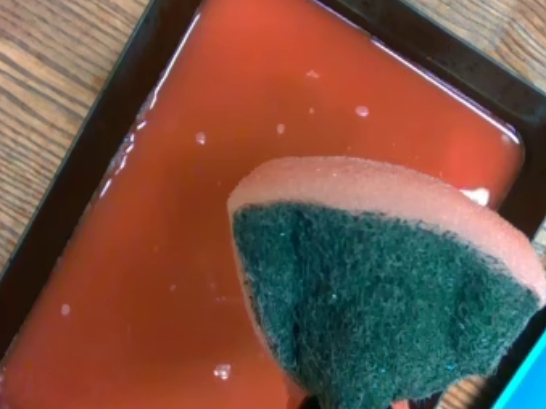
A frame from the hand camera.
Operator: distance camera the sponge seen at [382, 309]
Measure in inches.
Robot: It's 3.0 inches away.
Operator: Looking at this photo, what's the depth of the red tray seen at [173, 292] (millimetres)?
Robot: The camera is 255 millimetres from the red tray seen at [173, 292].
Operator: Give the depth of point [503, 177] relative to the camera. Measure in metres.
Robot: Roughly 0.253 metres from the viewpoint.
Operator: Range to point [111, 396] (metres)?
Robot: It's 0.257 metres away.
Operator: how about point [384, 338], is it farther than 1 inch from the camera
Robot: Yes
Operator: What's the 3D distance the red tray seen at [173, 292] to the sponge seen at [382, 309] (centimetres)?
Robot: Around 19.1 centimetres, point to point.
